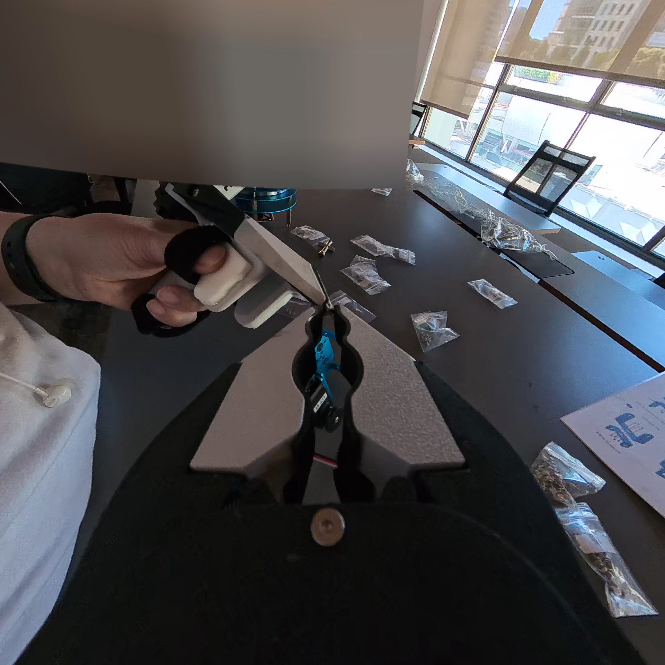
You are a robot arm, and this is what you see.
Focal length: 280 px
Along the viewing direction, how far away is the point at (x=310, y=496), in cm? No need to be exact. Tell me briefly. Roughly 19 centimeters.
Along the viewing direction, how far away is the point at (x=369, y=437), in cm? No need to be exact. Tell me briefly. Roughly 7 centimeters.
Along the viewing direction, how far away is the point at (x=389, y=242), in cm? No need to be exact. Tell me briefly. Roughly 48 centimeters.
